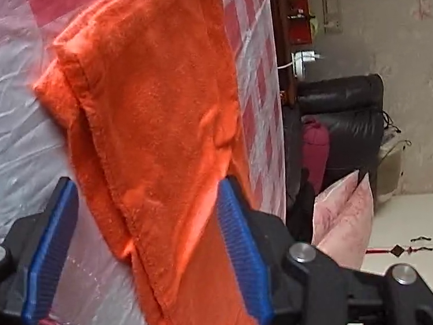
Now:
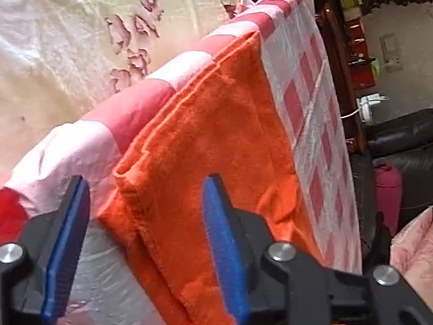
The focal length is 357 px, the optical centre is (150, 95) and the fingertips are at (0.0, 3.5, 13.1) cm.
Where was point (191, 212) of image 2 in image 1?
[134, 107]
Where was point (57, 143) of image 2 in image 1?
out of view
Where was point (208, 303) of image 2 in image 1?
[152, 218]
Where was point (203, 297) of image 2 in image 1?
[146, 210]
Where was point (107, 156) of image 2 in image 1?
out of view
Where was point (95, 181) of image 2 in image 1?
out of view
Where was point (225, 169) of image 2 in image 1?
[171, 72]
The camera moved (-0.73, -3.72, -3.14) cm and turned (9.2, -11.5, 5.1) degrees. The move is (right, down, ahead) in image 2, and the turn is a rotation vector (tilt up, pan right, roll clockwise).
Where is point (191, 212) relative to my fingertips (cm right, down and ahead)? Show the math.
Same point in image 1: (134, 107)
Lens distortion: too large to triangulate
Depth ≈ 17.4 cm
Right of the camera ≈ 2.1 cm
Down from the camera ≈ 6.0 cm
Offset = (right, down, depth) - fingertips = (2.1, 6.0, 17.4) - (0.0, 3.5, 13.1) = (2.1, 2.5, 4.3) cm
Would the fingertips close on that exact spot? no
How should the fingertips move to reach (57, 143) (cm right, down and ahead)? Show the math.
Same point in image 1: out of view, so can't triangulate
Depth ≈ 13.6 cm
Right of the camera ≈ -3.7 cm
Down from the camera ≈ 1.9 cm
Offset = (right, down, depth) - fingertips = (-3.7, 1.9, 13.6) - (0.0, 3.5, 13.1) = (-3.7, -1.6, 0.5) cm
Would the fingertips close on that exact spot? maybe
